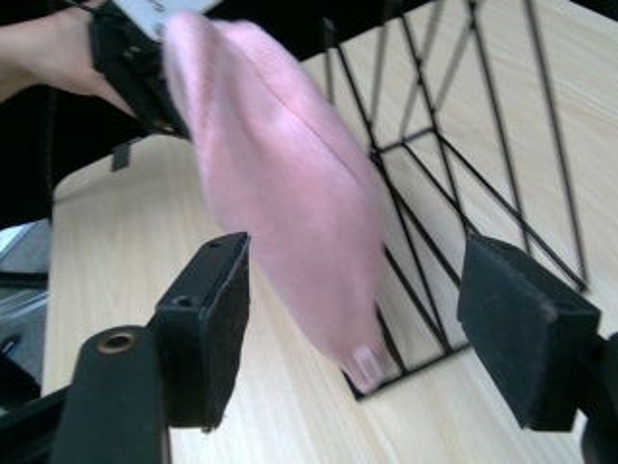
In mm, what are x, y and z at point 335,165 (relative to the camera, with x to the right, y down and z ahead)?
(11, -27, 171)

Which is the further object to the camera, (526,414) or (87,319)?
(87,319)

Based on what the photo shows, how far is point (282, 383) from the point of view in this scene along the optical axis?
0.279 metres

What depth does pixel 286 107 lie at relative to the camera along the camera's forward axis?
0.563ft

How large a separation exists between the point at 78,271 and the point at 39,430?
0.373 metres

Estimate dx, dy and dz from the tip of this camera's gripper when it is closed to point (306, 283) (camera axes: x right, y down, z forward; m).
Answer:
(-0.011, 0.016, 0.074)

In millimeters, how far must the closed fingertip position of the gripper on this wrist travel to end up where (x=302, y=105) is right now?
85

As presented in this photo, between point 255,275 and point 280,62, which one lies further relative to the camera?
point 255,275

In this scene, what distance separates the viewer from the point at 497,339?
0.282ft

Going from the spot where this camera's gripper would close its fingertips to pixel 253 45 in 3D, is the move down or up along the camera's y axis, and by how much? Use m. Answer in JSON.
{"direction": "up", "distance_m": 0.085}

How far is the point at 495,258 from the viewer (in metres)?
0.088

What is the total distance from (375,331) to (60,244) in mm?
351

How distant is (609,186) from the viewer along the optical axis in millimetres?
301

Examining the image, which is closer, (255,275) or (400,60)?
(255,275)

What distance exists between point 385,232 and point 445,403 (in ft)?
0.429

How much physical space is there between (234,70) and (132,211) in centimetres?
30.1

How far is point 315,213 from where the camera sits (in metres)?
0.176

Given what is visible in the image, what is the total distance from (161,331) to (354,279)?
0.444ft

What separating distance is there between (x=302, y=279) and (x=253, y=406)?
0.134m

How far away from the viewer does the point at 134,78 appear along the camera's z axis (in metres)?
0.298

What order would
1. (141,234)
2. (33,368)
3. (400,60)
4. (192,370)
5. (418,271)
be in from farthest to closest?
(33,368) → (400,60) → (141,234) → (418,271) → (192,370)

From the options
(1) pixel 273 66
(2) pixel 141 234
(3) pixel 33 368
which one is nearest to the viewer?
(1) pixel 273 66

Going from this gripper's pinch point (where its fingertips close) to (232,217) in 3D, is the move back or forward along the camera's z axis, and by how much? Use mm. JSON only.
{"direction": "forward", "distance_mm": 54}

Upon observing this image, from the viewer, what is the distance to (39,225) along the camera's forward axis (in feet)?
5.111

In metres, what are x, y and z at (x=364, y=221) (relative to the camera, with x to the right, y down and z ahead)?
(0.024, -0.005, 0.182)

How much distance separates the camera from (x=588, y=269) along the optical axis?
270 mm

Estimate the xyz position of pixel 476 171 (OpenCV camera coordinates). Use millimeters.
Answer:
(135, -49, 337)
